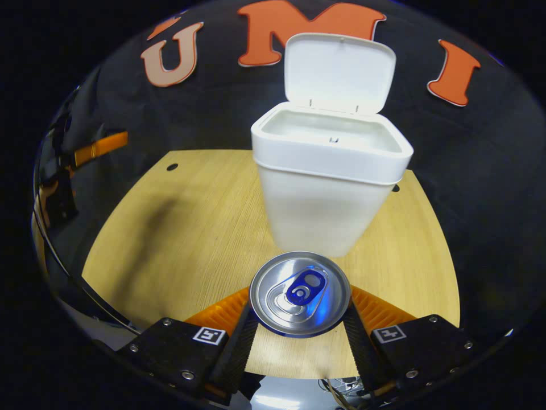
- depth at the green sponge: not visible
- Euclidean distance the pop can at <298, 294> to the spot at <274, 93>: 48.5cm
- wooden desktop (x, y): <187, 228>
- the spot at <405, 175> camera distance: 51.9cm
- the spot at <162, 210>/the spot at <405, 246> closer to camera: the spot at <405, 246>
